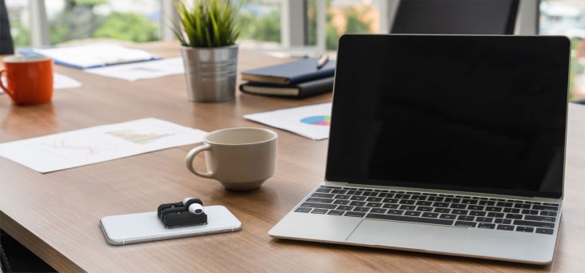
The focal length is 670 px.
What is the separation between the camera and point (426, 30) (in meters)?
2.09

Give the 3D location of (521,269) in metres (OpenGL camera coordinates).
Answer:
(0.22, -0.13, -0.66)

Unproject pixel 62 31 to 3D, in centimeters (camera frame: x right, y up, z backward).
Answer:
(-134, 61, -394)

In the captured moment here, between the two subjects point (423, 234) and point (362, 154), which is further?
point (362, 154)

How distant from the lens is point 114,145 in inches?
46.7

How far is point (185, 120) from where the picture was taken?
1.36 m

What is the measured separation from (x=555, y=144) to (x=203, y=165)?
0.52 m

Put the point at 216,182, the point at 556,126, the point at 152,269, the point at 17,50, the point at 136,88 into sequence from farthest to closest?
1. the point at 17,50
2. the point at 136,88
3. the point at 216,182
4. the point at 556,126
5. the point at 152,269

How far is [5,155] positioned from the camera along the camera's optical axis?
113 centimetres

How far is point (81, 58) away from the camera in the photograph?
2193mm

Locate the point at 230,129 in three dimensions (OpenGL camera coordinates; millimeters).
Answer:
(-89, 10, -979)

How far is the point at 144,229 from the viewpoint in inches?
31.0

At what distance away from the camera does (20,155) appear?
1.13 metres

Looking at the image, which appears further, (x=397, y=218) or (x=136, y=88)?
(x=136, y=88)

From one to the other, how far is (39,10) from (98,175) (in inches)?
121

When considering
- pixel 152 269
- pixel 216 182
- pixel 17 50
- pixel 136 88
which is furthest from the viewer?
pixel 17 50

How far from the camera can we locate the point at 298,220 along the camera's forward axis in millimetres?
792

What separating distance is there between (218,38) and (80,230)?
764mm

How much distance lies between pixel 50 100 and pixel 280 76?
547 millimetres

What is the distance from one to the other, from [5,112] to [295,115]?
65 centimetres

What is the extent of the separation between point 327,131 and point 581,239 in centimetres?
58

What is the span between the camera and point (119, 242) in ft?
2.47

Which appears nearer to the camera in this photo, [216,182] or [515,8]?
[216,182]
